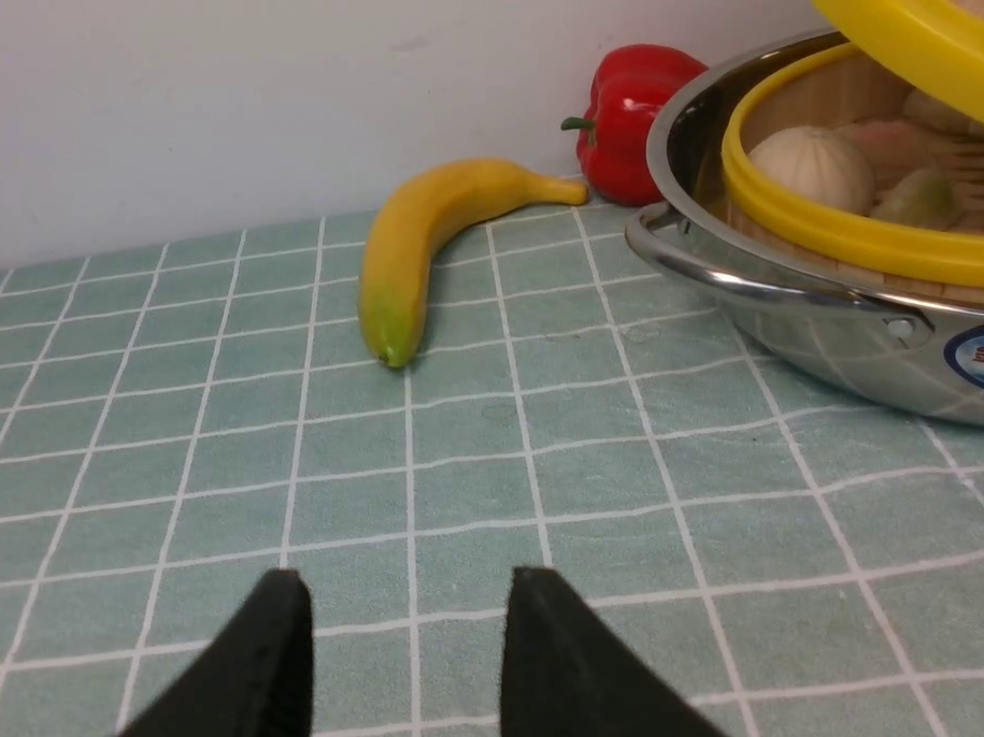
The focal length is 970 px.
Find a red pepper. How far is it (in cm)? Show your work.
Pixel: (647, 71)
Opposite edges: (600, 193), (652, 44)
Apparent size = √((652 − 600)² + (193 − 44)²) = 158 px
True size ≈ 7.8 cm
Depth = focal length × true size ÷ apparent size = 970 × 7.8 ÷ 158 = 47.9 cm
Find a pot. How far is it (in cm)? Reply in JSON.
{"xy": [964, 363], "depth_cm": 30.8}
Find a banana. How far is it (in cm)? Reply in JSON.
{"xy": [466, 191], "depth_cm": 50.1}
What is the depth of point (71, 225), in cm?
55.2
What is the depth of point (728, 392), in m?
0.380
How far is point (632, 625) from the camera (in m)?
0.301
